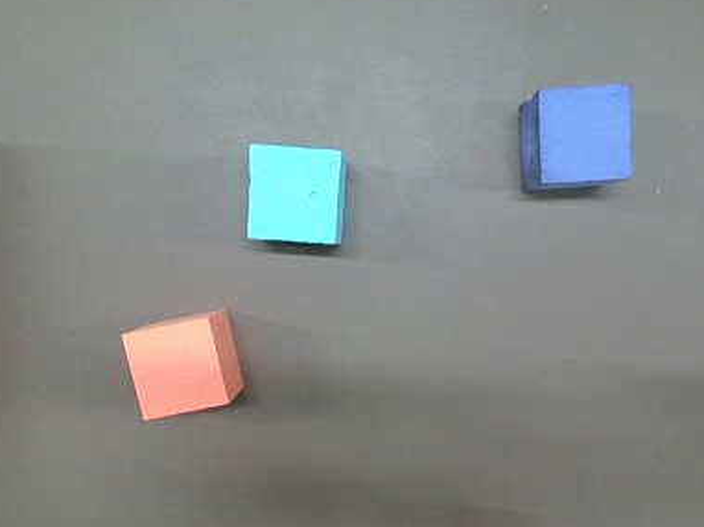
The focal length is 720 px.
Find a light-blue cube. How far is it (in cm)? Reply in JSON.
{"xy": [293, 194], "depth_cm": 45.3}
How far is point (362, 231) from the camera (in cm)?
51.8
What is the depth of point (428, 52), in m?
0.496
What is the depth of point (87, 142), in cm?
50.3
